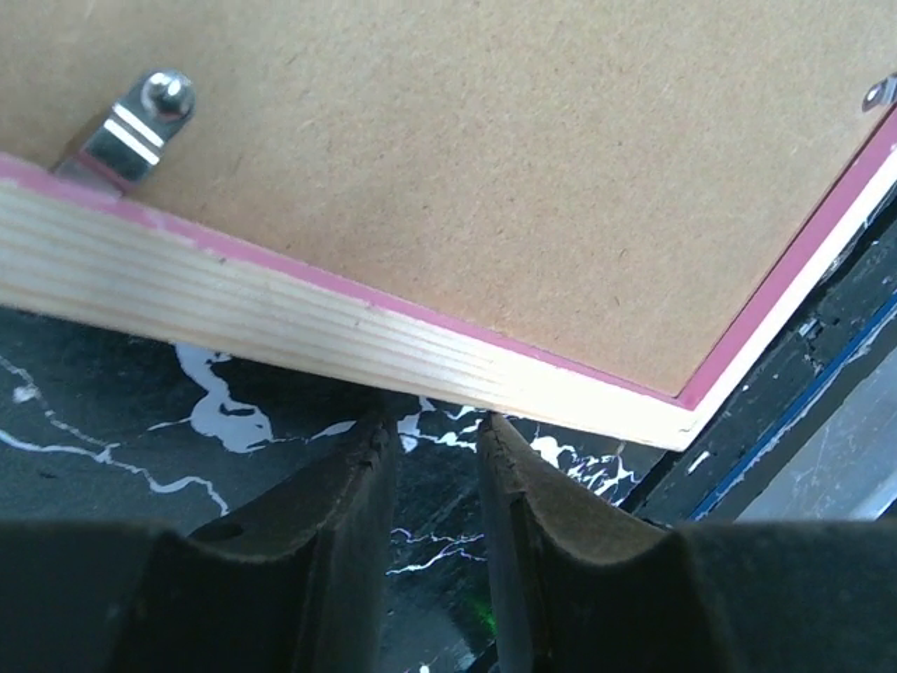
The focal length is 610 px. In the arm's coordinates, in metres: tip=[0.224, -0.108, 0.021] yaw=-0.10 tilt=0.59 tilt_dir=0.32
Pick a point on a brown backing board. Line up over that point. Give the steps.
Brown backing board: pixel (555, 164)
Spot straight below the gripper: (421, 400)
Gap right in the image ≈ 0.031 m
Gap up in the image ≈ 0.056 m
Image right, in the arm's axes = (cos(yaw), sin(yaw)) = (cos(-0.10), sin(-0.10)) = (0.995, -0.100)
Image up, in the arm's axes = (-sin(yaw), cos(yaw)) = (0.100, 0.995)
Move = gap right · image right + gap up · image up = 0.031 · (0.995, -0.100) + 0.056 · (0.100, 0.995) = (0.036, 0.053) m
Goal = tip + move = (0.224, -0.108) + (0.036, 0.053) = (0.260, -0.055) m
Distance to move = √(0.036² + 0.053²) = 0.064 m
Already lined up (within 0.02 m)? 0.064 ≥ 0.02, so no
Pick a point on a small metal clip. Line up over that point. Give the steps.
Small metal clip: pixel (114, 154)
Spot straight below the gripper: (421, 400)
Gap right in the image ≈ -0.052 m
Gap up in the image ≈ 0.074 m
Image right, in the arm's axes = (cos(yaw), sin(yaw)) = (cos(-0.10), sin(-0.10)) = (0.995, -0.100)
Image up, in the arm's axes = (-sin(yaw), cos(yaw)) = (0.100, 0.995)
Move = gap right · image right + gap up · image up = -0.052 · (0.995, -0.100) + 0.074 · (0.100, 0.995) = (-0.044, 0.079) m
Goal = tip + move = (0.224, -0.108) + (-0.044, 0.079) = (0.180, -0.029) m
Distance to move = √((-0.044)² + 0.079²) = 0.090 m
Already lined up (within 0.02 m)? 0.090 ≥ 0.02, so no
